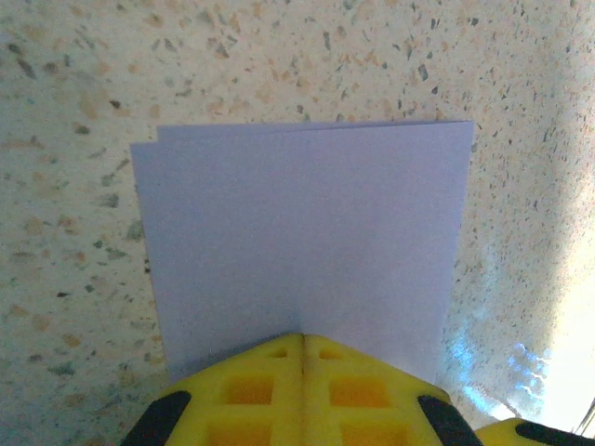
Q1. Where along the depth axis is the spot at (519, 138), counting from the camera? Measure in centimeters.
A1. 14.5 centimetres

Q2. Judge whether the spot at (319, 78) lies more than 13 centimetres away from the camera.
A2. no

Q3. distance from the spot at (355, 28) to the spot at (372, 215)? Measure in centimeters.
A3. 4.7 centimetres

Q4. Tell me if the spot at (128, 204) is nearer to the camera than 3.8 centimetres.
A4. no

Q5. From the spot at (519, 138), how far is the spot at (388, 247)? Measure in centimeters.
A5. 8.3 centimetres

Q6. Depth of the spot at (388, 247) from the viewer? Measure in centimeters.
A6. 10.9 centimetres

Q7. Give the depth of the spot at (355, 28) relative to the camera. Measure in centimeters.
A7. 8.1 centimetres

